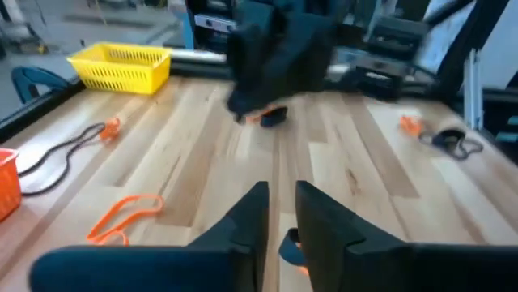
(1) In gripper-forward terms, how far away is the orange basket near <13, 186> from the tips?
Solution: Approx. 12.5 centimeters
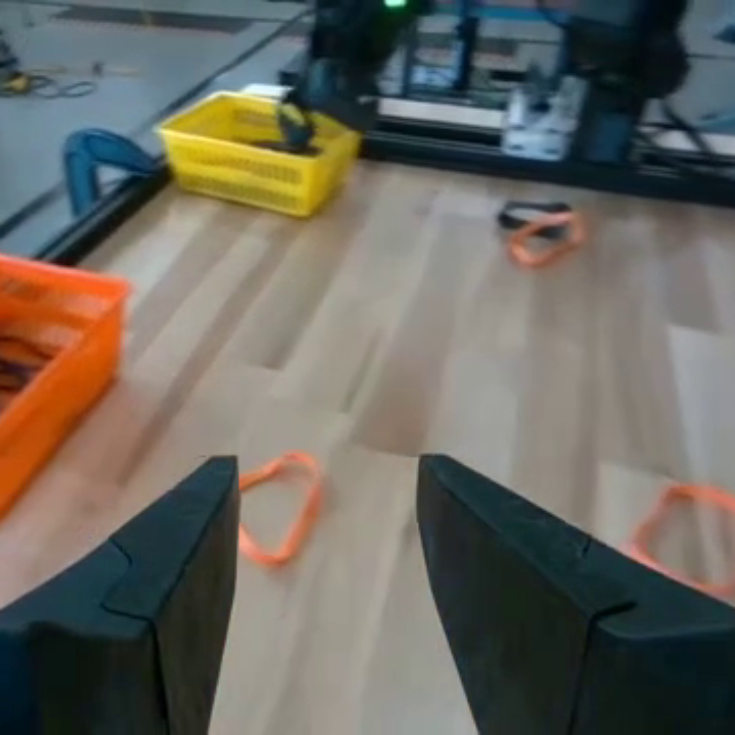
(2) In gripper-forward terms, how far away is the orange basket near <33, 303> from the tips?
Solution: Approx. 28.6 centimeters
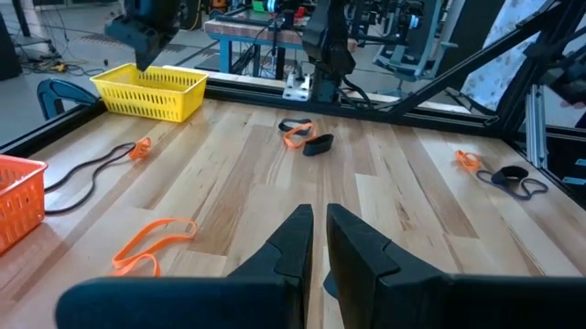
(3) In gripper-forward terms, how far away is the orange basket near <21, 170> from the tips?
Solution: Approx. 14.4 centimeters
